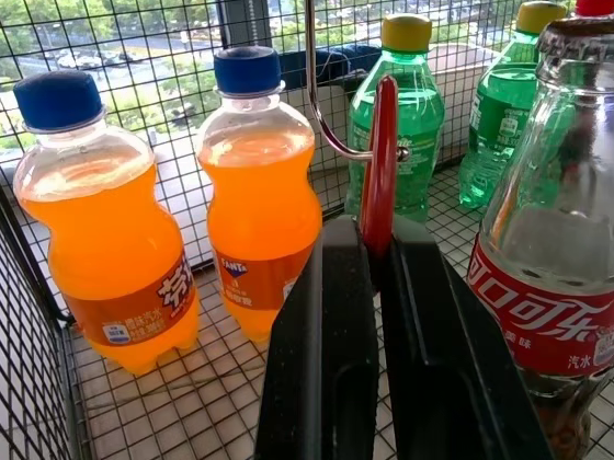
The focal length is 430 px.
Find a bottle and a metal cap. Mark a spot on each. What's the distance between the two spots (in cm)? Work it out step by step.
Bottle: at (86, 180), depth ~ 17.9 cm
Metal cap: at (573, 38), depth ~ 11.2 cm
Difference across the image ~ 17.1 cm
Depth difference = 17.9 - 11.2 = 6.7 cm
Straight-line distance = sqrt(difference across the image**2 + depth difference**2) = sqrt(17.1**2 + 6.7**2) = 18.4 cm
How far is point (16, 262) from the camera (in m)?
0.245
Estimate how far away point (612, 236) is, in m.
0.126
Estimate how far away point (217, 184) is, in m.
0.213
